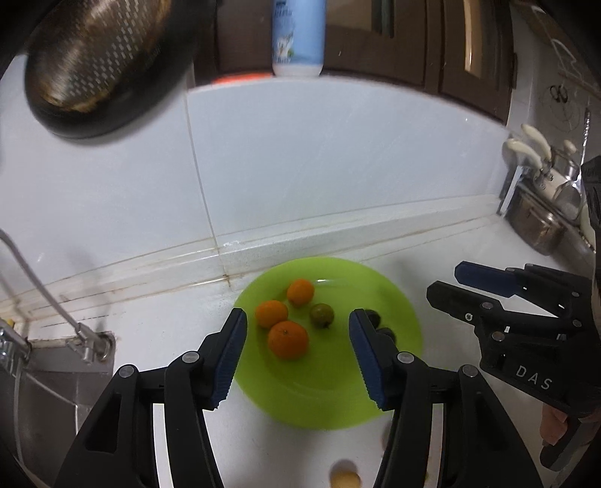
The real width of the green fruit at (320, 314) is roughly 1 inch.
Of the pair the green fruit at (320, 314) and the green plate at (318, 390), the one farther out is the green fruit.
